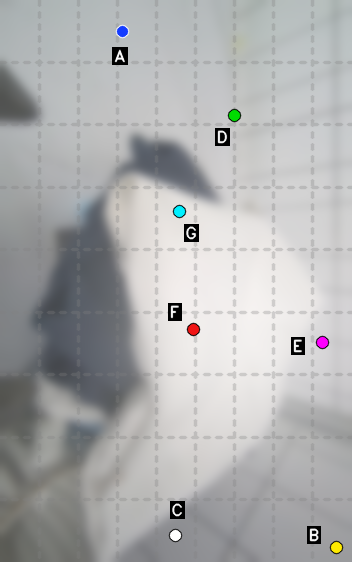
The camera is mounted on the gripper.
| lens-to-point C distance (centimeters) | 29.7 |
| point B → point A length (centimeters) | 55.0 |
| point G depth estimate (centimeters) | 15.9 |
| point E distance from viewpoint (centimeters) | 42.2 |
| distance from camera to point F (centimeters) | 15.5 |
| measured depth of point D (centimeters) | 41.0 |
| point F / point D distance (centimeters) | 41.0 |
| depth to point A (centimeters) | 23.8 |
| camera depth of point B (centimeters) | 28.6 |
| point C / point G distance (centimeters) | 32.9 |
